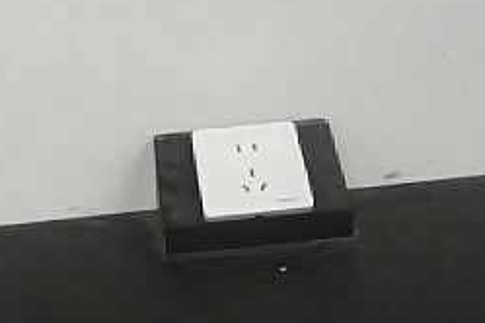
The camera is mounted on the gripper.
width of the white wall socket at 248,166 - 85 mm
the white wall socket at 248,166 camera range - 757 mm
